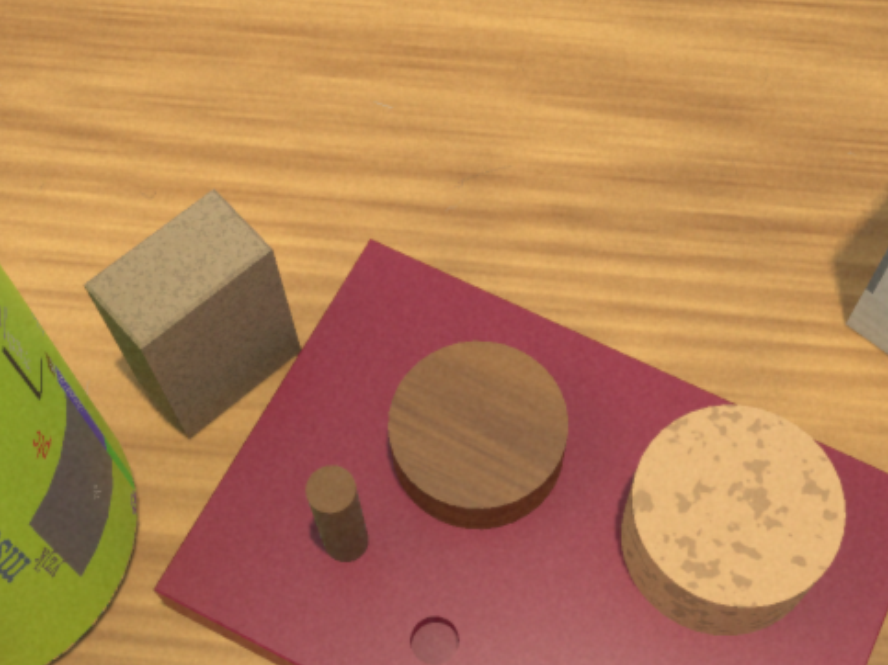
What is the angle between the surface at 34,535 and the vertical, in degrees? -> 0 degrees
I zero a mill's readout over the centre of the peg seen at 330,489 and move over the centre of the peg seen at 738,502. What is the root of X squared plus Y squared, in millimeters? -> 79 mm
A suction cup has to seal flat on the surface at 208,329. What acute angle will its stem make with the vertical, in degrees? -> 90 degrees
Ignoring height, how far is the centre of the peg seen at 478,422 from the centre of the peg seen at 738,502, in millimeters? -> 55 mm
